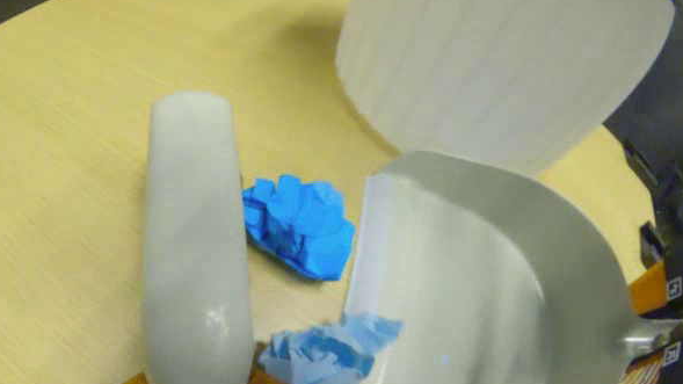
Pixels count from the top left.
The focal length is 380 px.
1. what depth is the point at (6,108) at
(Unit: centimeters) Return JSON.
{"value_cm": 16.2}
2. Looking at this photo, would you say the point at (276,362) is nearer to the camera than the point at (303,46)? Return JSON.
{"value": true}
3. What's the z-distance of the point at (64,239) from the camera, in centimeters? Return JSON.
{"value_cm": 13.4}
4. Which is more close to camera, the point at (33,64) or the point at (78,237)? Return JSON.
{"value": "point at (78,237)"}
